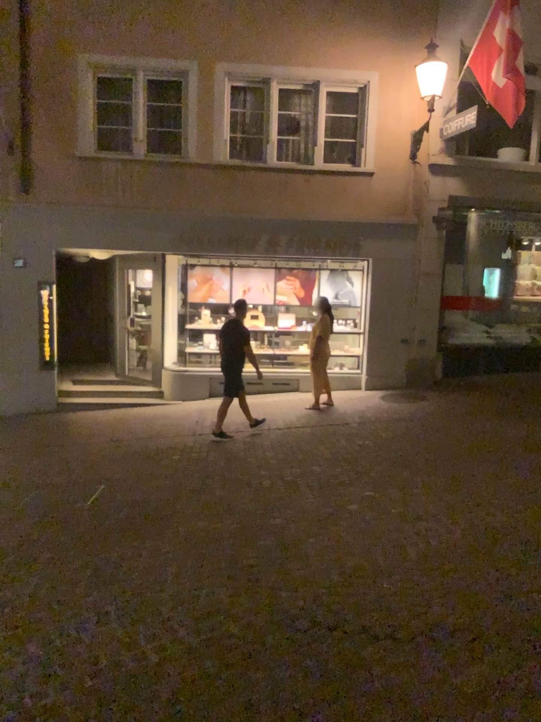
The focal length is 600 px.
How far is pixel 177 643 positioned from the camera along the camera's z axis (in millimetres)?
2926

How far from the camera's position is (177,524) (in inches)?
180

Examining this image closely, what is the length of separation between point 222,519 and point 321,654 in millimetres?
1955

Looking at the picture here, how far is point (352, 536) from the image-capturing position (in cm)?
418

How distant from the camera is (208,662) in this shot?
2.75 metres

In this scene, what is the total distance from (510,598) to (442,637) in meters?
0.58

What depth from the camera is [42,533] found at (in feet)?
14.8

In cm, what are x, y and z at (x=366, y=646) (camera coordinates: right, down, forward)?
(46, 137, 283)

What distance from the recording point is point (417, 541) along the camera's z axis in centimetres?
401

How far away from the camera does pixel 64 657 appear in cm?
285

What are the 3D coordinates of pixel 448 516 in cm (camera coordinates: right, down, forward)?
(131, 120, 443)

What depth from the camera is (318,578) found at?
3.56 m

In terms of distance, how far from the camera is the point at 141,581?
3.62 m

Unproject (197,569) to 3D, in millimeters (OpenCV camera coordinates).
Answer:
(-448, 1346, 3750)
